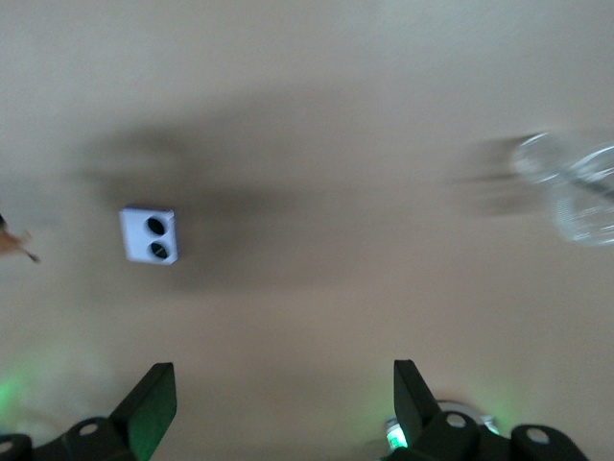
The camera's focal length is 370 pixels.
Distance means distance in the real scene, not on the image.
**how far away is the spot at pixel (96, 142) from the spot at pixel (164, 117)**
Best guess: 10.9 centimeters.

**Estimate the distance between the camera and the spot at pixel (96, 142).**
The depth is 50.0 centimeters.

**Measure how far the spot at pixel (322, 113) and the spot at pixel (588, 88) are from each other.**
Straight line: 30.0 centimeters.

